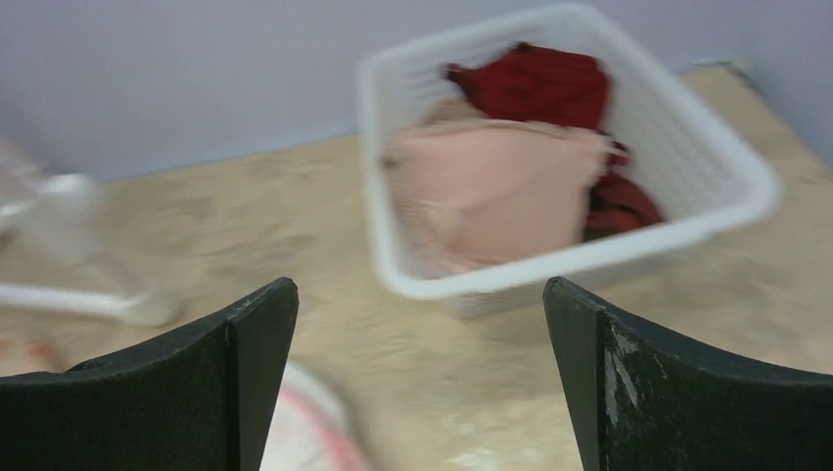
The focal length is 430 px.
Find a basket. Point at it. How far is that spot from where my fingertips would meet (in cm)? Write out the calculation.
Where the fingertips would meet: at (419, 286), depth ≈ 15.0 cm
Basket: at (712, 185), depth ≈ 30.8 cm
Forward = object depth - fingertip depth = 30.8 - 15.0 = 15.8 cm
Right of the fingertips ≈ 21.2 cm
Down from the fingertips ≈ -5.7 cm
Total distance = √(forward² + right² + down²) = √(15.8² + 21.2² + (-5.7)²) = 27.0 cm
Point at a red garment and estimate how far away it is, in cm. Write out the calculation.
Pixel: (545, 85)
Edges: (446, 73), (609, 92)
Apparent size = √((609 - 446)² + (92 - 73)²) = 164 px
Real size ≈ 16.2 cm
Distance = focal length × real size / apparent size = 430 × 16.2 / 164 = 42.5 cm
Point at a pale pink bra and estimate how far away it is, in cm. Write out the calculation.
Pixel: (493, 177)
Edges: (387, 172), (585, 215)
Apparent size = √((585 - 387)² + (215 - 172)²) = 203 px
Real size ≈ 15.3 cm
Distance = focal length × real size / apparent size = 430 × 15.3 / 203 = 32.4 cm
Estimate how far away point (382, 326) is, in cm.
38.0
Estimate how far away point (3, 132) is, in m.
0.589
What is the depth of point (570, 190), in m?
0.302
